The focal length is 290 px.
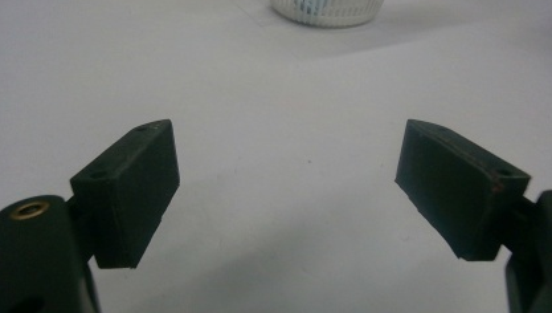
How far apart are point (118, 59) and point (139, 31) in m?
0.05

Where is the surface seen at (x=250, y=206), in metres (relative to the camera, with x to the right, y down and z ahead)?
(-0.012, 0.024, 0.142)

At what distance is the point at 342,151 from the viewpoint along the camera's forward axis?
0.571 feet

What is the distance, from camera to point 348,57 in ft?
0.84

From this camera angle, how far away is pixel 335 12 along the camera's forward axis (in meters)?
0.28

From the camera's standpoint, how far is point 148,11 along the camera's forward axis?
11.26 inches

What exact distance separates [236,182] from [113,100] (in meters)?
0.11

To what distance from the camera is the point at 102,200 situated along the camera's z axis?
0.216 ft

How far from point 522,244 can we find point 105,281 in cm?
13.4

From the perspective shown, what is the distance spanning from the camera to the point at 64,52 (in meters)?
0.22

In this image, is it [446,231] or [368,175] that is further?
[368,175]

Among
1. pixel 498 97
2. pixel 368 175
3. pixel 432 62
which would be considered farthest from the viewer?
pixel 432 62

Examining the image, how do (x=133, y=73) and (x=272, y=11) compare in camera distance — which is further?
(x=272, y=11)

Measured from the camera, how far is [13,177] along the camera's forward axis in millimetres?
140

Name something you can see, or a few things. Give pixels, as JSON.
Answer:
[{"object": "basket", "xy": [328, 9]}]

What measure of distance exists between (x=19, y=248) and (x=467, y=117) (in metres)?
0.25

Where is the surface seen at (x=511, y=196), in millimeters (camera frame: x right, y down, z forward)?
(56, 10, 67)

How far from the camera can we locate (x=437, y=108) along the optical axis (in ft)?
0.71
